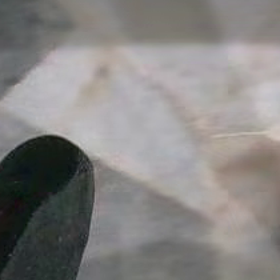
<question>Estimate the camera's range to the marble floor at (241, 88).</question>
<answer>Depth: 64 centimeters.</answer>
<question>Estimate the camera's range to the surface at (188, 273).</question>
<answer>I'd say 67 centimeters.</answer>
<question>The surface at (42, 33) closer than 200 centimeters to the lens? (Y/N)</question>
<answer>Y.</answer>
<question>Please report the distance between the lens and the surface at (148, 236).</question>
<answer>I'd estimate 68 centimeters.</answer>
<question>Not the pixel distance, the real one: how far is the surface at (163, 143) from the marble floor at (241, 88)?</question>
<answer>I get 12 centimeters.</answer>
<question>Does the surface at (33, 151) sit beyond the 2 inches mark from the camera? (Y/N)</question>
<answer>Y.</answer>
